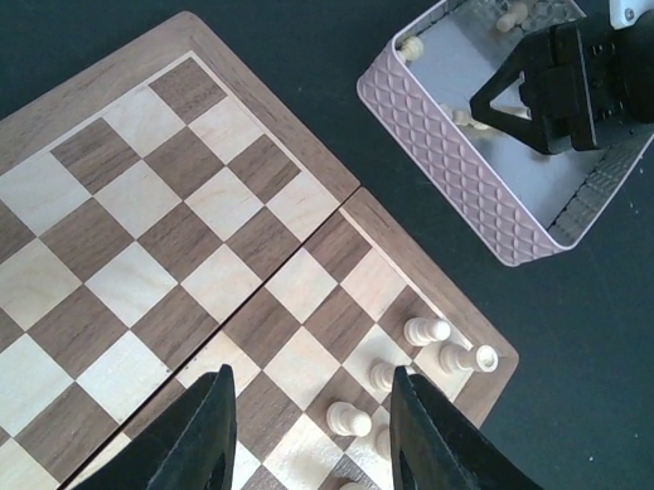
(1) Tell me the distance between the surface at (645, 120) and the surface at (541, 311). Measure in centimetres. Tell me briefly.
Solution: 14.6 centimetres
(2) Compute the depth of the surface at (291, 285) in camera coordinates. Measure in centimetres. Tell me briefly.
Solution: Looks like 25.8 centimetres.
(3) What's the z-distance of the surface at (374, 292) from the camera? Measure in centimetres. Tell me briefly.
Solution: Around 27.5 centimetres.
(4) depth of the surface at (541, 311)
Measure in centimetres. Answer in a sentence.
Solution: I'd say 34.8 centimetres.
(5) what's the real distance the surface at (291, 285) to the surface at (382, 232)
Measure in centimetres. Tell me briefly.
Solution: 6.4 centimetres
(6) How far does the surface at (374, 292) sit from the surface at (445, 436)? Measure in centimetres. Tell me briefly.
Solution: Around 20.8 centimetres.
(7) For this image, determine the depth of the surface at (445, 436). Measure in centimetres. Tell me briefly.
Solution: Roughly 6.7 centimetres.
